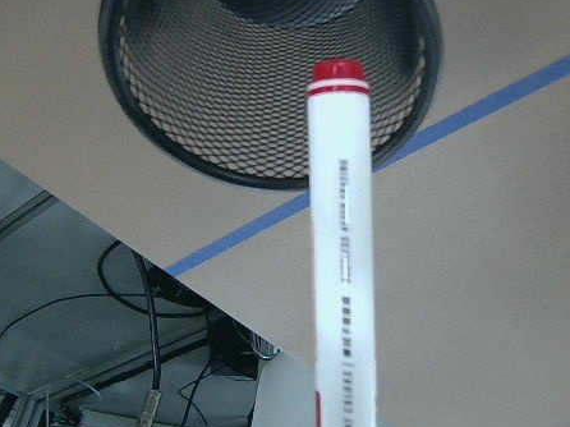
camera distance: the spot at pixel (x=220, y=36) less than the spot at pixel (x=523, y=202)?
Yes
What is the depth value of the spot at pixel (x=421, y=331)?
Approximately 43.9 cm
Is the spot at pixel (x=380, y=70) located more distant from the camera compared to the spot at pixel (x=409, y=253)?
No
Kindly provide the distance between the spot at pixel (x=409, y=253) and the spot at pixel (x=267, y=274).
Approximately 9.3 cm
